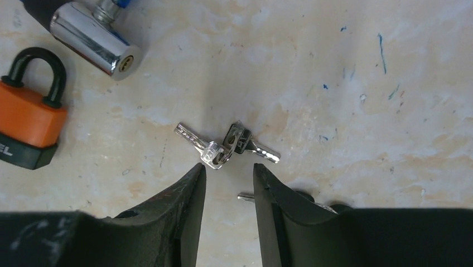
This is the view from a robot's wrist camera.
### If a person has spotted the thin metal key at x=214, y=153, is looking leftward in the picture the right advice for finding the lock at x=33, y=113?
yes

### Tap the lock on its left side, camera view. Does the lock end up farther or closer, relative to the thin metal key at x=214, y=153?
closer

